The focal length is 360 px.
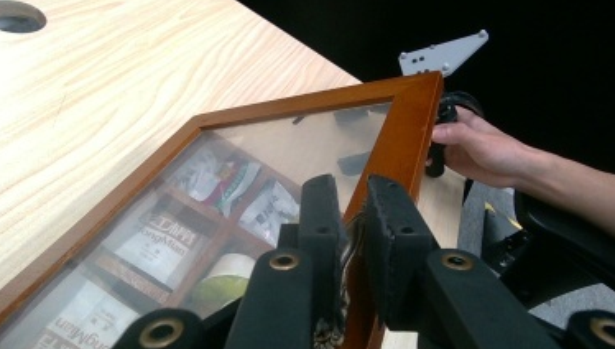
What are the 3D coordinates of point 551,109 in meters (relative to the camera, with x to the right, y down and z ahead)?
(0.428, -0.114, 0.613)

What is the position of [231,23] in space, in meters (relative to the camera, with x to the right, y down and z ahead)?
(-0.104, -0.204, 0.491)

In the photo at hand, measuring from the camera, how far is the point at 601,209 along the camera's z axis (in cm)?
38.2

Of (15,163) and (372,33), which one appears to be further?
(372,33)

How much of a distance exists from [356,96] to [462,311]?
187 millimetres

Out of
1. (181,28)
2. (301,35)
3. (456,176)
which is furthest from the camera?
(301,35)

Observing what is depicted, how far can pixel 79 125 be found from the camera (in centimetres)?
31.1

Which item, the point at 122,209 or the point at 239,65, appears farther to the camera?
the point at 239,65

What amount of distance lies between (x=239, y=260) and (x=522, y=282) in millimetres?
463

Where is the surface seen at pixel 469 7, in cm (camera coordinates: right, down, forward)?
(26.0, -26.8, 57.0)

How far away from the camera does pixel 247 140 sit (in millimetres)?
260

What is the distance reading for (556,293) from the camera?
473mm

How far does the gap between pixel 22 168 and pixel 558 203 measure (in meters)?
0.515

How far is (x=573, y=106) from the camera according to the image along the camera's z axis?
1.953 feet

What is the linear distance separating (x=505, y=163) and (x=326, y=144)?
0.822ft

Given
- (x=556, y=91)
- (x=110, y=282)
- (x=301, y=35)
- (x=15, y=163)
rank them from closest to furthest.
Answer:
(x=110, y=282) < (x=15, y=163) < (x=556, y=91) < (x=301, y=35)

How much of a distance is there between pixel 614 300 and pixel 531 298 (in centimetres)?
154.9

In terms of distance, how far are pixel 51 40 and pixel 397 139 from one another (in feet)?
1.181

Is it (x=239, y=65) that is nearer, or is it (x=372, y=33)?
(x=239, y=65)

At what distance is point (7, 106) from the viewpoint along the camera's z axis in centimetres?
29.6

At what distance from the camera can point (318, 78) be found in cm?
50.2

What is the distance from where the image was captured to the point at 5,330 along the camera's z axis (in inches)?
7.11

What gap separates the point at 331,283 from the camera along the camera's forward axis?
0.268ft
